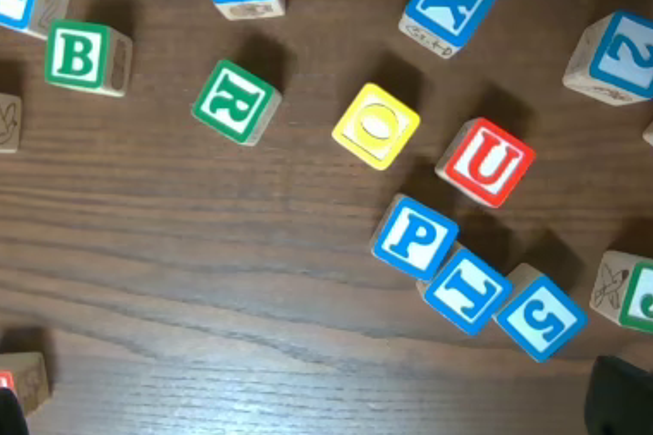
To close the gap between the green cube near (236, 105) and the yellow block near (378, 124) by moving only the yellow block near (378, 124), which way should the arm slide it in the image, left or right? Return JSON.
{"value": "left"}
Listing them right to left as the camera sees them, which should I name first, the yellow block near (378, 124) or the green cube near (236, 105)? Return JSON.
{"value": "the yellow block"}
